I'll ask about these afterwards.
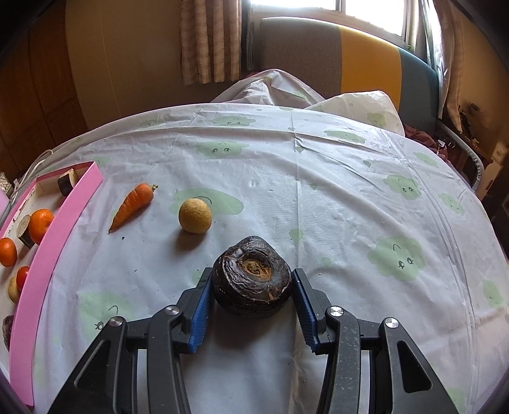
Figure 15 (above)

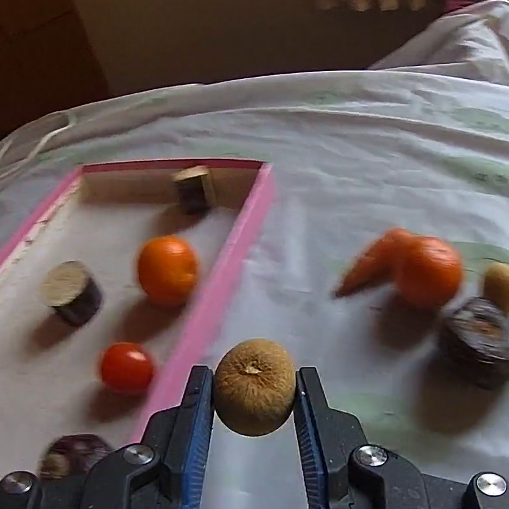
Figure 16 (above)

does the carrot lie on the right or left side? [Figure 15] left
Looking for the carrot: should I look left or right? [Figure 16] right
